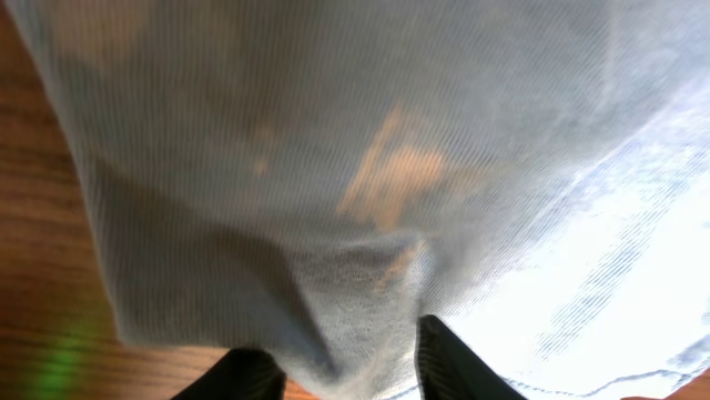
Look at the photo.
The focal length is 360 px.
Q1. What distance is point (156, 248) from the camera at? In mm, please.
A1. 74 mm

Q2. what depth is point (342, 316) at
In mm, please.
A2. 92 mm

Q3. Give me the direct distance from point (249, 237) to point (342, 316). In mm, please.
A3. 33 mm

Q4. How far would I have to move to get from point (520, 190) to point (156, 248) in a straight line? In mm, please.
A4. 78 mm

